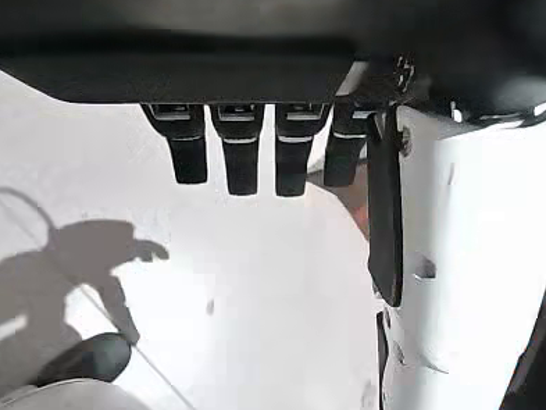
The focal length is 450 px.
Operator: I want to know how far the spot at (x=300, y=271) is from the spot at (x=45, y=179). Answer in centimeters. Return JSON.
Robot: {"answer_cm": 35.9}
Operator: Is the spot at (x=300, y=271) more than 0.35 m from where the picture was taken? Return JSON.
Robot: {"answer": true}
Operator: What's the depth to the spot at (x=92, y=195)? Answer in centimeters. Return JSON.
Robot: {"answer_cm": 56.6}
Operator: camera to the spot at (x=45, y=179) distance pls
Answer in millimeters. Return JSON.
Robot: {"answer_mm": 548}
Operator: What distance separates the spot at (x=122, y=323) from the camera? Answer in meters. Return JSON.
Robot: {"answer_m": 0.554}
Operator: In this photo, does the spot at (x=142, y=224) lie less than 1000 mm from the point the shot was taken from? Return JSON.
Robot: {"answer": true}
